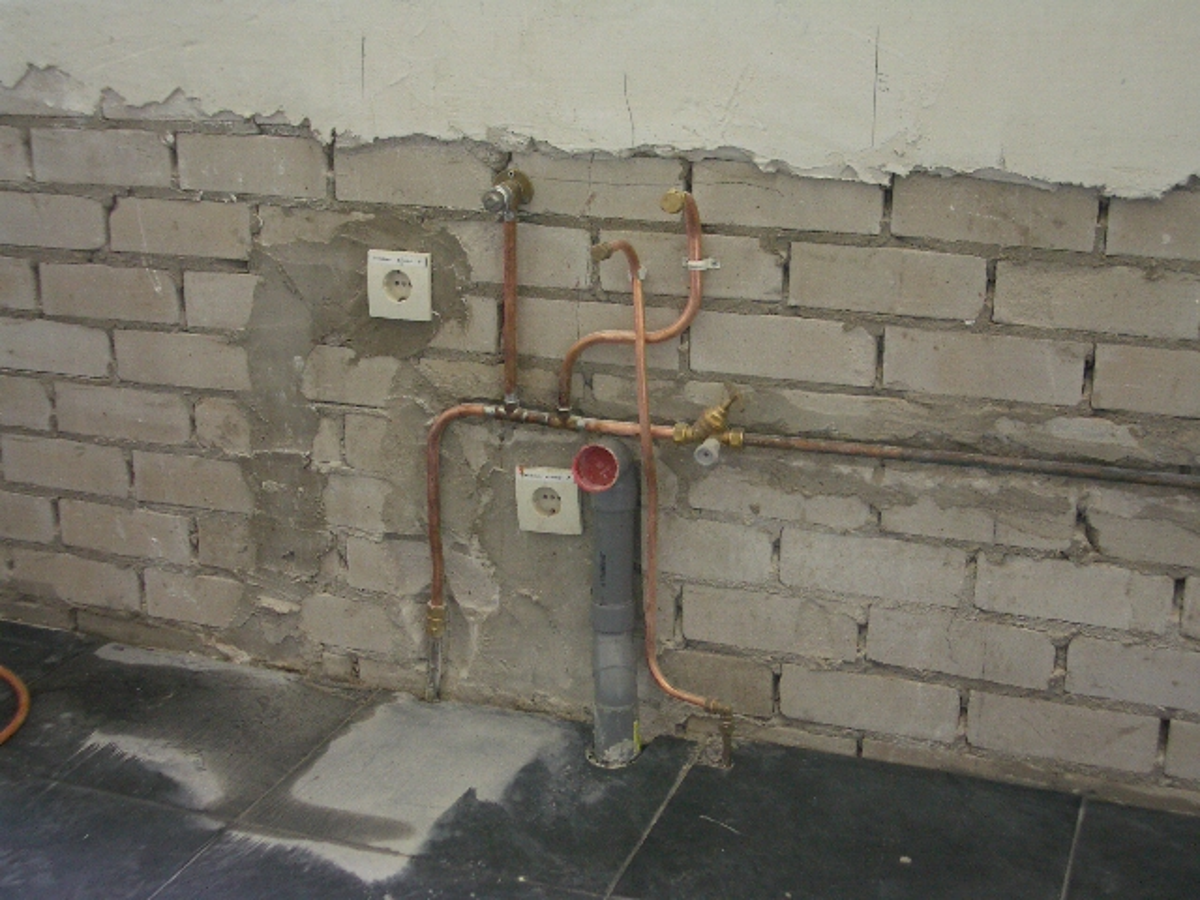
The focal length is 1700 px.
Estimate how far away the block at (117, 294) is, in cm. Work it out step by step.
Edge pixels: (41, 287), (178, 297)
Actual size: about 18.2 cm
Size in the image = sqrt((178 - 41)^2 + (297 - 287)^2) = 137 px
Depth = focal length * actual size / size in the image = 1700 * 18.2 / 137 = 225.8 cm
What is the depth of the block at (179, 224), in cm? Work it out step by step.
Edge pixels: (109, 224), (250, 232)
Actual size: about 18.1 cm
Size in the image = sqrt((250 - 109)^2 + (232 - 224)^2) = 141 px
Depth = focal length * actual size / size in the image = 1700 * 18.1 / 141 = 218.2 cm
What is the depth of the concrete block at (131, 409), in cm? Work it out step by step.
Edge pixels: (56, 408), (190, 420)
Actual size: about 18.2 cm
Size in the image = sqrt((190 - 56)^2 + (420 - 408)^2) = 135 px
Depth = focal length * actual size / size in the image = 1700 * 18.2 / 135 = 229.2 cm
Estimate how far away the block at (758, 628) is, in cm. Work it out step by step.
Edge pixels: (682, 608), (857, 633)
Actual size: about 21.4 cm
Size in the image = sqrt((857 - 682)^2 + (633 - 608)^2) = 177 px
Depth = focal length * actual size / size in the image = 1700 * 21.4 / 177 = 205.5 cm
